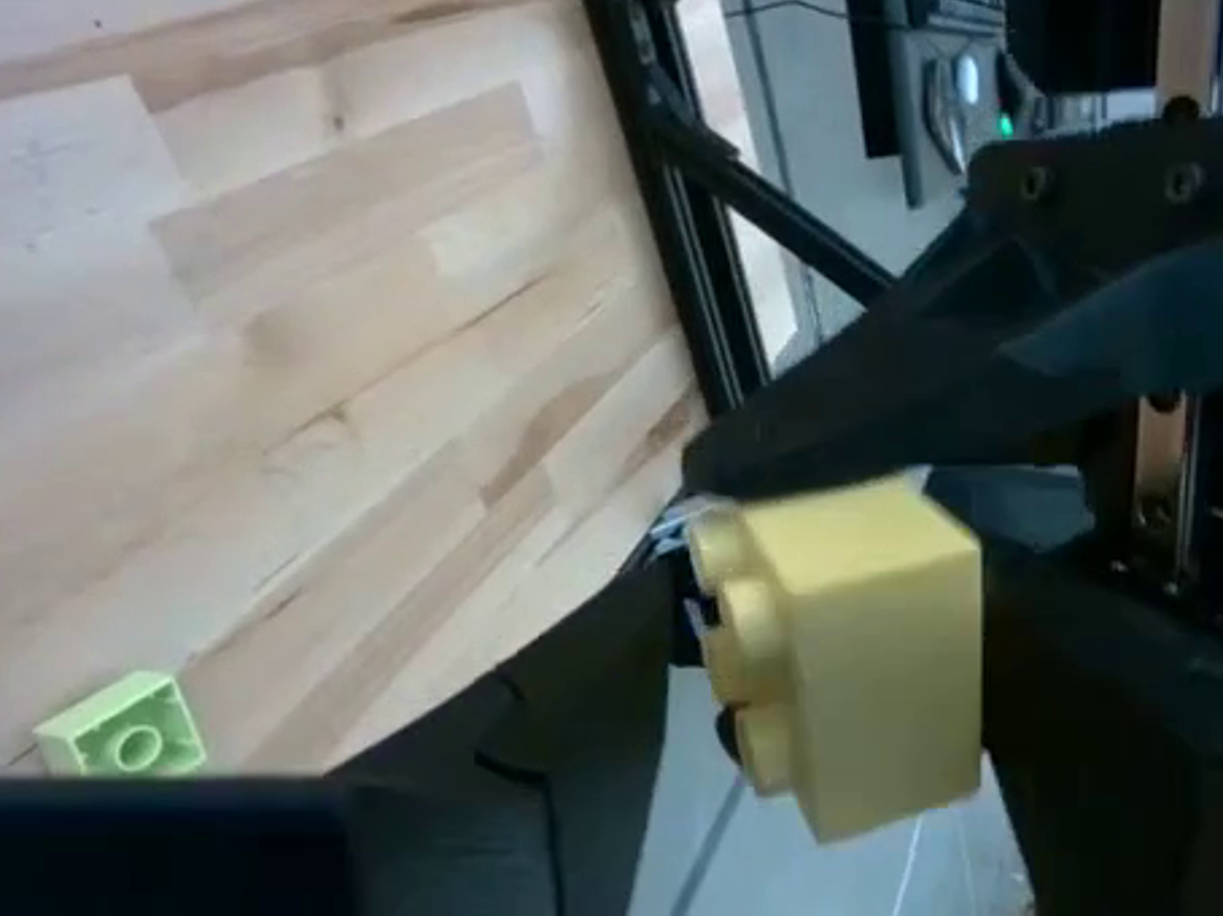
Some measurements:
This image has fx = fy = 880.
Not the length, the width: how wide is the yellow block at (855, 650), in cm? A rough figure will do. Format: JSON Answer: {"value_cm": 3}
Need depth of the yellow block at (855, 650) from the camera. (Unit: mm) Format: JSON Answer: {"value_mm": 83}
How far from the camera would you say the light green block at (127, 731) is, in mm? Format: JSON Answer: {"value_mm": 261}
